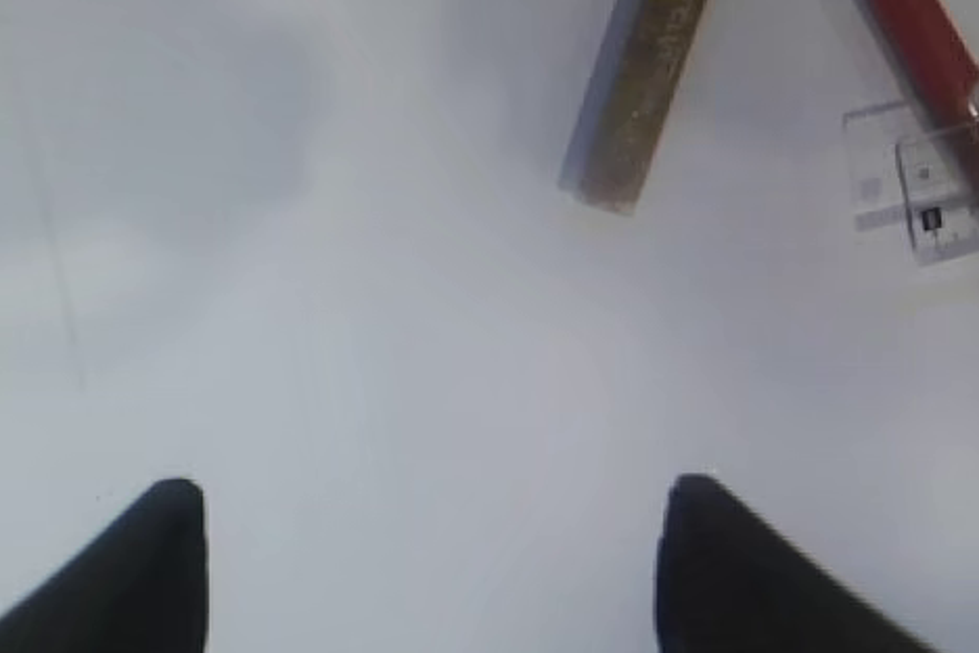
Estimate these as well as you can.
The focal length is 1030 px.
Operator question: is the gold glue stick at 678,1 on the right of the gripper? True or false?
True.

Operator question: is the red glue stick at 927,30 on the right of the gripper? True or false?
True.

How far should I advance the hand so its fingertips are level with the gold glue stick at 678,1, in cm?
13.6 centimeters.

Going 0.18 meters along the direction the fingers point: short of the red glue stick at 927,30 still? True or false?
False.

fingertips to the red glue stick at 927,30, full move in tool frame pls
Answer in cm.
11.4 centimeters right, 4.0 centimeters up, 14.3 centimeters forward.

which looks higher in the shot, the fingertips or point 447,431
Point 447,431.

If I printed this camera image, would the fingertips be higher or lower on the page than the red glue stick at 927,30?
Lower.

